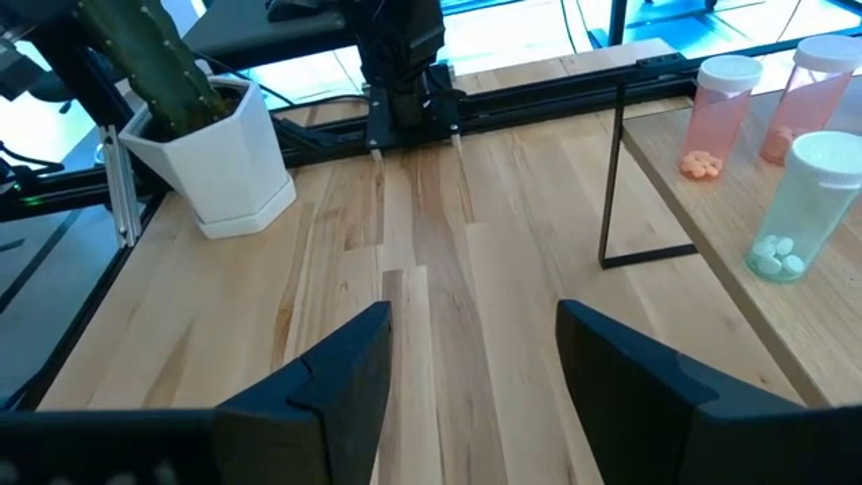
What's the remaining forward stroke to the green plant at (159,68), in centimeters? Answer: 33.0 centimeters
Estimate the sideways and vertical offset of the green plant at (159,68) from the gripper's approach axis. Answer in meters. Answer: Left by 0.268 meters, then up by 0.067 meters
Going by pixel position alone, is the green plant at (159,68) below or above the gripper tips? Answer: Above
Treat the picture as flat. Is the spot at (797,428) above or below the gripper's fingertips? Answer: Below
